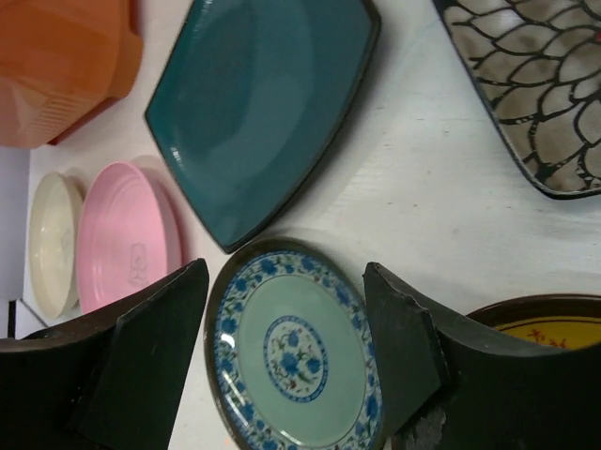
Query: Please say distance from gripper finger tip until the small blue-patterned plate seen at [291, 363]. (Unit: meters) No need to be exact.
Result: 0.11 metres
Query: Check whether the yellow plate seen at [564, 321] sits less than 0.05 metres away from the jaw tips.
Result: no
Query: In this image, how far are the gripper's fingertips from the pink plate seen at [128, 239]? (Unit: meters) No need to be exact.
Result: 0.30 metres
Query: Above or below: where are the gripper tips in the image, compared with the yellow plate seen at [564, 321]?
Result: above
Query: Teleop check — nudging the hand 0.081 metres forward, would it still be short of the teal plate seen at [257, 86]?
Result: yes
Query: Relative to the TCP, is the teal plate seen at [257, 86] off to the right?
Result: no
